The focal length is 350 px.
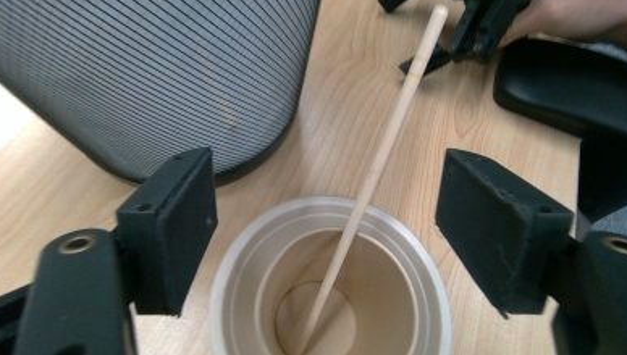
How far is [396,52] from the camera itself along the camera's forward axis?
0.355 m

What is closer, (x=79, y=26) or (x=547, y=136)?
(x=79, y=26)

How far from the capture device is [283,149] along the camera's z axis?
0.289 metres

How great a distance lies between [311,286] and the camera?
0.238m

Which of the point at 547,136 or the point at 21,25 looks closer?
the point at 21,25

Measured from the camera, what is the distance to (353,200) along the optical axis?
222 mm

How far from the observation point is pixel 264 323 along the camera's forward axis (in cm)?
21.1

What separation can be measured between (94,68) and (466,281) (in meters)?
0.257

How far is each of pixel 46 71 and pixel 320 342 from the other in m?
0.207

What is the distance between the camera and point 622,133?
0.973 ft

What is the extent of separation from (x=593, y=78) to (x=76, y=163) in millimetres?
444

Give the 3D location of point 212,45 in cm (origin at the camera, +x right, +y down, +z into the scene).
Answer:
(-4.3, -5.7, 14.9)

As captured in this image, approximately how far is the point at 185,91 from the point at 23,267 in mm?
178

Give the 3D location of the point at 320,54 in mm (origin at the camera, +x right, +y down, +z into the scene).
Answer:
(7, -121, 343)

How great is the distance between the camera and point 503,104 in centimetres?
32.6

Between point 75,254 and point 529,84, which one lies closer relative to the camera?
point 75,254

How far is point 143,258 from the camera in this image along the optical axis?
74 millimetres

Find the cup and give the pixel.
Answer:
[330,304]
